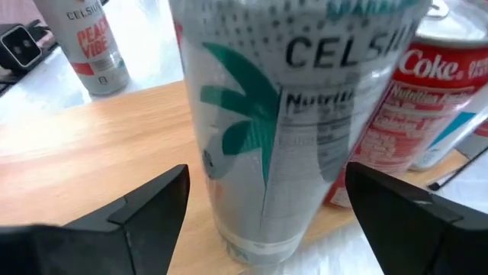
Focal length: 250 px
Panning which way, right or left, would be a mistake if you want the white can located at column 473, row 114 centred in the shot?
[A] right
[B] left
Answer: B
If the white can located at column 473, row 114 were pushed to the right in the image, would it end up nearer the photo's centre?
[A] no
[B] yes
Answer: A
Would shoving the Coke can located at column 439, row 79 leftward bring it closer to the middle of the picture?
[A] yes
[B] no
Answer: A
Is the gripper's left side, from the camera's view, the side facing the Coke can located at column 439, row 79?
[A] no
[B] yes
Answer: A
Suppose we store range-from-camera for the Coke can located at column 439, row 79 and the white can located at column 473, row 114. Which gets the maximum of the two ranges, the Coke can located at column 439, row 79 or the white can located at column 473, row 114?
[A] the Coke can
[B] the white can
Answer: B
